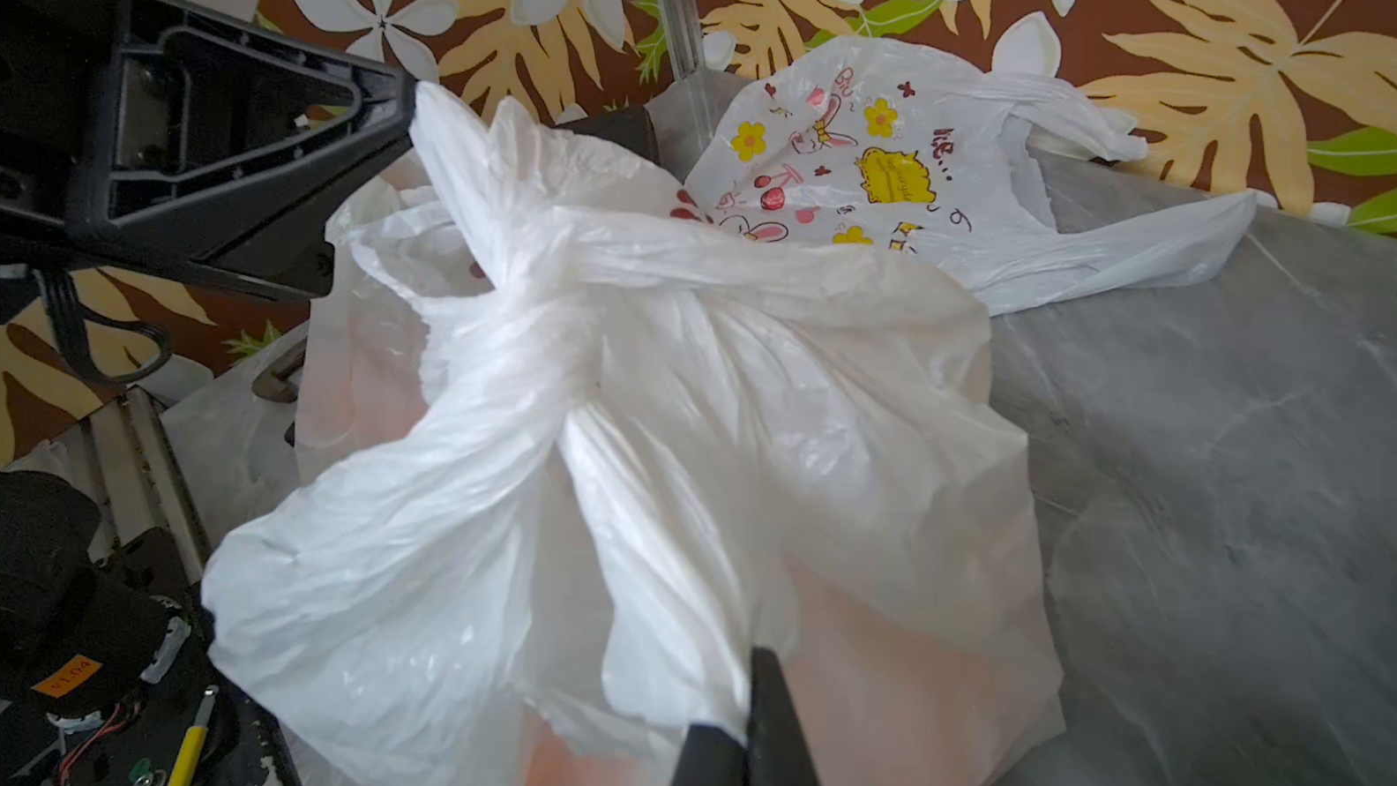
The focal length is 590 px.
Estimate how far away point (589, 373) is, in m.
0.110
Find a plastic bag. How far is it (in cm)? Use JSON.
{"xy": [862, 149], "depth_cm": 60.9}
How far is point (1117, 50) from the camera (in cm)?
52.0
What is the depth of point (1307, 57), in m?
0.439
